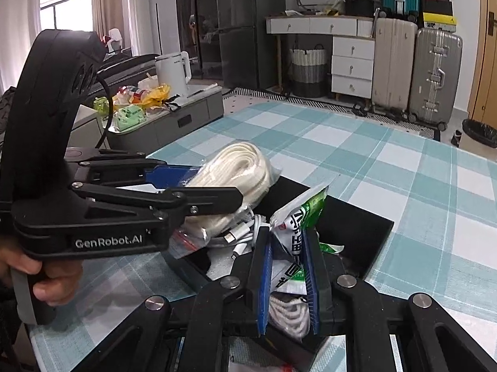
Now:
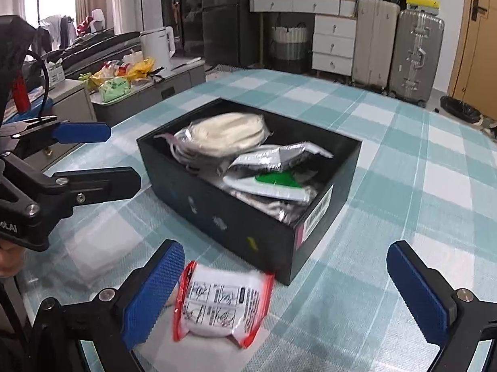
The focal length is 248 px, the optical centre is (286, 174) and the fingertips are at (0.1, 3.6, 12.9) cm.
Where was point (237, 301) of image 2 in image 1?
out of view
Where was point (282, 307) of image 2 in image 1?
out of view
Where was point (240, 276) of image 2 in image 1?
[257, 371]
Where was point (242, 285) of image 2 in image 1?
out of view
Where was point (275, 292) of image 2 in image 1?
out of view
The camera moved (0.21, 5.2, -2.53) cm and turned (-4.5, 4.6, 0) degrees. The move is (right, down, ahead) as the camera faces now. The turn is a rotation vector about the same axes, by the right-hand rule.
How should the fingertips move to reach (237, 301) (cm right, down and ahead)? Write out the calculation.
In image 1: out of view, so can't triangulate
Depth ≈ 14.3 cm
Right of the camera ≈ -3.2 cm
Down from the camera ≈ 8.2 cm
Offset = (right, down, depth) − fingertips = (-3.2, 8.2, 14.3) − (0.1, 3.6, 12.9) = (-3.3, 4.6, 1.4) cm
If I closed now, would that point be between the fingertips? no
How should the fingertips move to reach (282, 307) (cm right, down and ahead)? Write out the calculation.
In image 1: out of view, so can't triangulate
Depth ≈ 16.5 cm
Right of the camera ≈ -0.3 cm
Down from the camera ≈ 9.9 cm
Offset = (right, down, depth) − fingertips = (-0.3, 9.9, 16.5) − (0.1, 3.6, 12.9) = (-0.4, 6.3, 3.6) cm
If I closed now, would that point be between the fingertips? no
